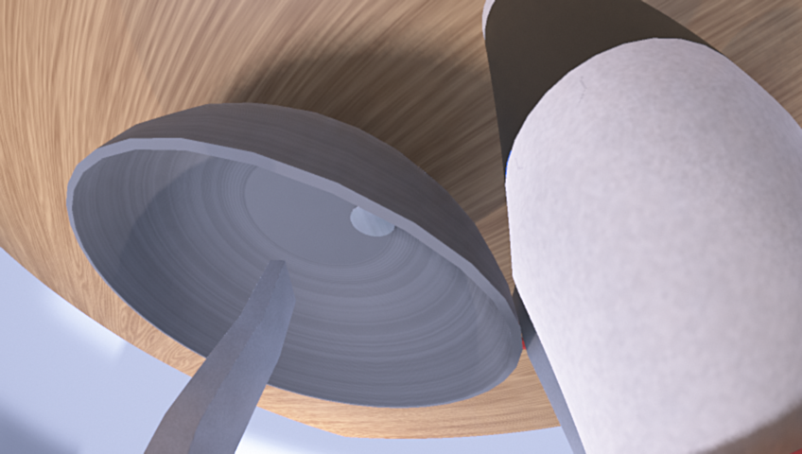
Prompt: find the forward offset of the coin near (x=370, y=222) from the fingertips along the tool axis
(in centimetres)
Response: 4.6

Prompt: Is the bowl near (x=343, y=277) less than 4.4 cm away from the gripper tips or not?
Response: No

Prompt: the bottle near (x=652, y=227) less than 6 cm from the end effector fingertips
Response: No

Prompt: gripper pushed 2.3 cm where it points... still short of pixel (x=367, y=320)?
Response: Yes

Prompt: What's the distance from my viewpoint to pixel (x=33, y=106) in centimetres?
Response: 13.7

Prompt: Tell me the along-axis distance from the gripper's tips to pixel (x=42, y=67). (in centimetres)
Response: 5.6

